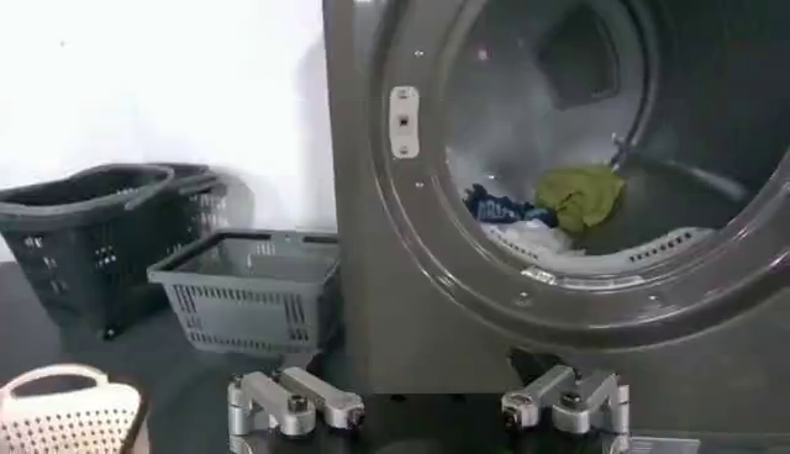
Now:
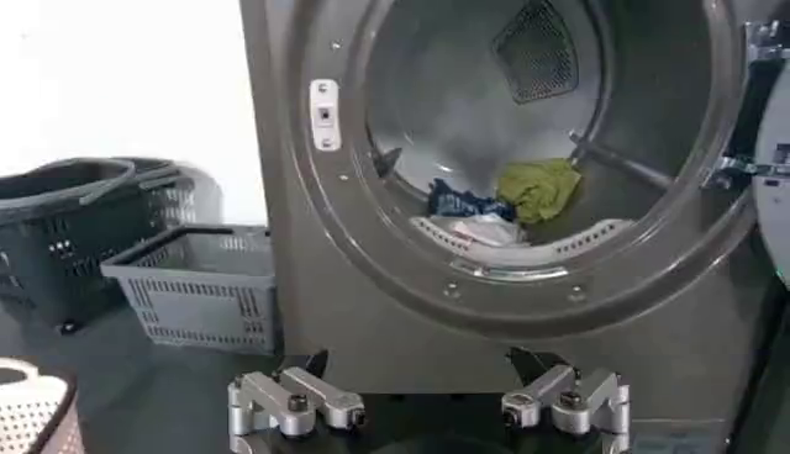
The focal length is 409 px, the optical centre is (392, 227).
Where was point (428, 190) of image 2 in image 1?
[466, 196]
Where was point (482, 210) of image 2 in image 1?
[523, 216]
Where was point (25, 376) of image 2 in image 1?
[95, 383]
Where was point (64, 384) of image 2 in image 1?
[136, 392]
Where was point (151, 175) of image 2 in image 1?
[190, 181]
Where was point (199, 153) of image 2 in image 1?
[232, 158]
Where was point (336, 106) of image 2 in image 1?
[416, 114]
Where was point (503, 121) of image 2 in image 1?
[542, 127]
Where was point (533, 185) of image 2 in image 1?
[575, 191]
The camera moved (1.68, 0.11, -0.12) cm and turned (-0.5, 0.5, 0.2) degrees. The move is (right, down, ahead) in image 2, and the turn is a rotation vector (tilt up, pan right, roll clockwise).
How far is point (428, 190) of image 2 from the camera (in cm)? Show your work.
Match in image 1: (466, 196)
Lens distortion: small
Without the rotation = (466, 196) rotated by (0.5, -0.5, -0.2) degrees = (462, 192)
Disparity in x = 462 - 428 = 34 px
Pixels from centre = 462 - 392 = 70 px
Depth = (focal length * move right - pixels from centre * move ahead) / disparity = (409 * 1.68 - 70 * (-0.12)) / 34 = (687.12 - (-8.4)) / 34 = 695.52 / 34 = 20.5 cm
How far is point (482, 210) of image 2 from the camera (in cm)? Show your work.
Match in image 1: (523, 216)
Lens distortion: small
Without the rotation = (523, 216) rotated by (0.5, -0.5, -0.2) degrees = (519, 212)
Disparity in x = 519 - 482 = 37 px
Pixels from centre = 519 - 392 = 127 px
Depth = (focal length * move right - pixels from centre * move ahead) / disparity = (409 * 1.68 - 127 * (-0.12)) / 37 = (687.12 - (-15.24)) / 37 = 702.36 / 37 = 19.0 cm
